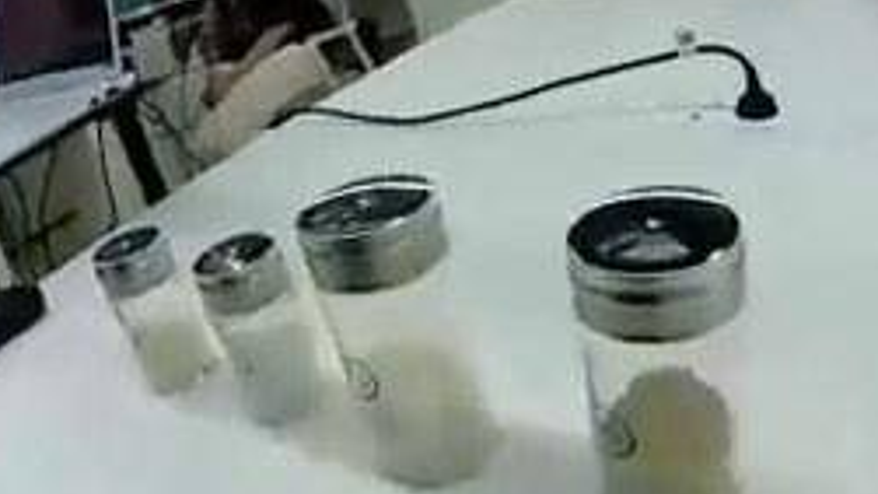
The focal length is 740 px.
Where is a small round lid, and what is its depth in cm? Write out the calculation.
Location: (659, 275)
Edge pixels: (571, 266), (743, 266)
Size in the image = 743 - 571 = 172 px
Actual size ~ 4.9 cm
Distance from the camera = focal length * actual size / size in the image = 740 * 4.9 / 172 = 21.1 cm
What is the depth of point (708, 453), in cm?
22.5
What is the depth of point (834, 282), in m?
0.361
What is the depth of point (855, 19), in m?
0.786
